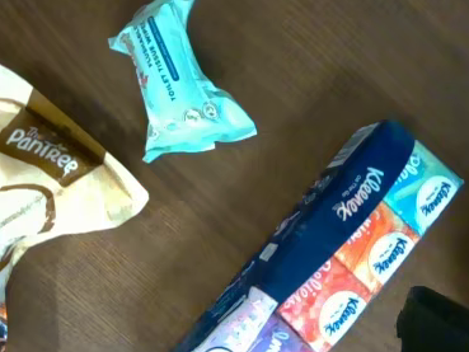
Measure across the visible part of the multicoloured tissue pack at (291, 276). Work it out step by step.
True size ~ 7.7 cm
Edges: (260, 250), (350, 325)
Size in the image = sqrt((350 - 260)**2 + (325 - 250)**2) = 117 px
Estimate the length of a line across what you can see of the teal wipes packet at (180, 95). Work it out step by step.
True size ~ 11.0 cm
Edges: (146, 6), (202, 150)
Size in the image = sqrt((202 - 146)**2 + (150 - 6)**2) = 155 px
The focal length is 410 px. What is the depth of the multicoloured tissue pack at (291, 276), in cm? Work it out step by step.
Distance from the camera = focal length * true size / size in the image = 410 * 7.7 / 117 = 27.0 cm
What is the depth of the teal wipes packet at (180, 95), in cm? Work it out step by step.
Distance from the camera = focal length * true size / size in the image = 410 * 11.0 / 155 = 29.1 cm
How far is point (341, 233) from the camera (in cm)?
28.0
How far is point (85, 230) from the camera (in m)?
0.29
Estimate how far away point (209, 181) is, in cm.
32.9
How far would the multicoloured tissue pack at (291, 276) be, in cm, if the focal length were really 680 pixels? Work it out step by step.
Distance from the camera = focal length * true size / size in the image = 680 * 7.7 / 117 = 44.8 cm
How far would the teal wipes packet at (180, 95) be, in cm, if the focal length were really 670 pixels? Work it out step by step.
Distance from the camera = focal length * true size / size in the image = 670 * 11.0 / 155 = 47.5 cm
